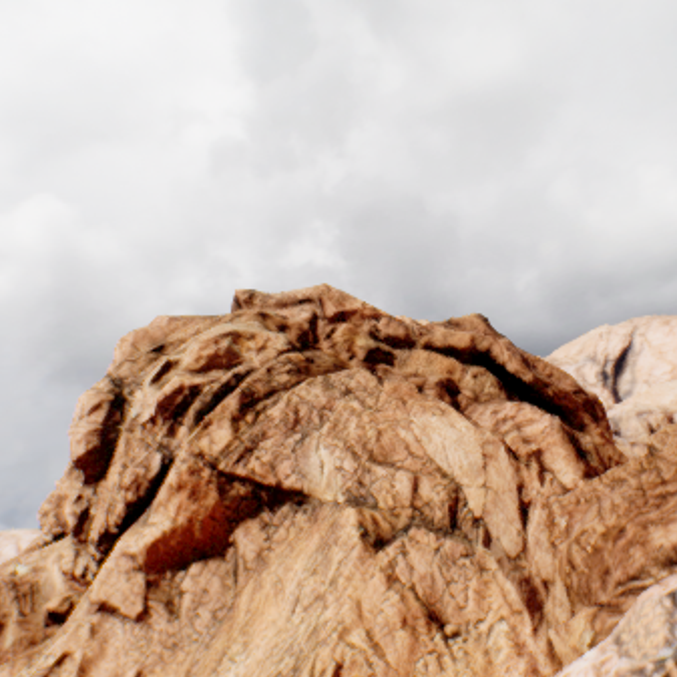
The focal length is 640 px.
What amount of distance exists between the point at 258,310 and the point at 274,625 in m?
16.8

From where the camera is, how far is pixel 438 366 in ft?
122

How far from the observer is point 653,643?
60.6 feet

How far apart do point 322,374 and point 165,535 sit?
997cm

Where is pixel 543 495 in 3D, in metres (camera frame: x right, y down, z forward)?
(9.52, 7.09, 29.83)

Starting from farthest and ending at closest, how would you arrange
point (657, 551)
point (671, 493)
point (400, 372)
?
point (400, 372) > point (671, 493) > point (657, 551)

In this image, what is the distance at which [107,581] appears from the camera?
2753 centimetres

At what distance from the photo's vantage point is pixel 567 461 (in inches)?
1273

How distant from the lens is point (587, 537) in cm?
2629

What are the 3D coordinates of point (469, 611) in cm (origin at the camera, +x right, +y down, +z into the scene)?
(493, 970, 2468)

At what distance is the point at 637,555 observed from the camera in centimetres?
2381

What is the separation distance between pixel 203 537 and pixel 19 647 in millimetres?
18348

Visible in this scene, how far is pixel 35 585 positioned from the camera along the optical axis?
4048 centimetres

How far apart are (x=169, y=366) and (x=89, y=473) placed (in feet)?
17.8

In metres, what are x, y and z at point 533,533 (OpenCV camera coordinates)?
(8.50, 8.23, 28.22)

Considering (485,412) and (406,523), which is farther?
(485,412)

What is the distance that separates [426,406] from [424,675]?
1159cm

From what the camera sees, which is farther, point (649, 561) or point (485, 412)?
point (485, 412)

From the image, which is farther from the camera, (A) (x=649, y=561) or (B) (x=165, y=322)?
(B) (x=165, y=322)

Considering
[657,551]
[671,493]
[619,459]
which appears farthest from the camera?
[619,459]

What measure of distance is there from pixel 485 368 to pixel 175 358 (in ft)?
56.8

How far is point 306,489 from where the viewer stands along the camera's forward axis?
28.4 meters

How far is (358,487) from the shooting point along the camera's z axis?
27.9m
